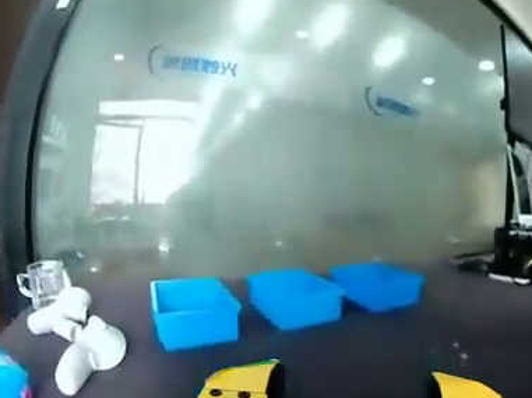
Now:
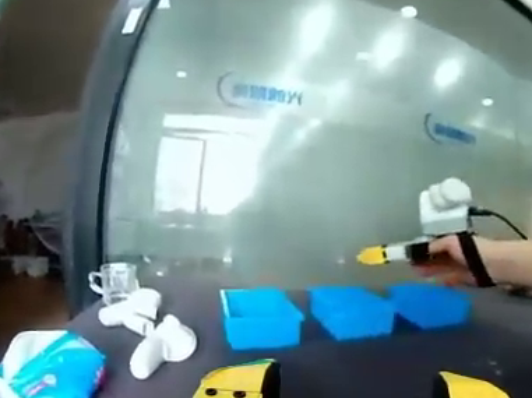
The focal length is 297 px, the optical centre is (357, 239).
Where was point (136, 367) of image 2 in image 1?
[62, 382]
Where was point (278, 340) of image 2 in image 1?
[216, 335]
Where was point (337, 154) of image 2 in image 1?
[273, 129]
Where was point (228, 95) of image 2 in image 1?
[158, 68]
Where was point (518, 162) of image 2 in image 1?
[464, 137]
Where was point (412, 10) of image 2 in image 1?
out of view
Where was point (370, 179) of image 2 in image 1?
[309, 154]
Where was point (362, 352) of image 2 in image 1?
[309, 343]
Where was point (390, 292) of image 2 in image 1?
[334, 274]
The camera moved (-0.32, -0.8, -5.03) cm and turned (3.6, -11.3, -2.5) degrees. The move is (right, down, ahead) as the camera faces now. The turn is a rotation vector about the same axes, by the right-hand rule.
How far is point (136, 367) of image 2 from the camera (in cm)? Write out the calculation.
Same point in image 1: (62, 382)
Lens distortion: too large to triangulate
Estimated depth ≈ 24.2 cm
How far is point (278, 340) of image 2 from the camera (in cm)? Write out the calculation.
Same point in image 1: (216, 335)
Lens distortion: too large to triangulate
Estimated depth ≈ 41.8 cm
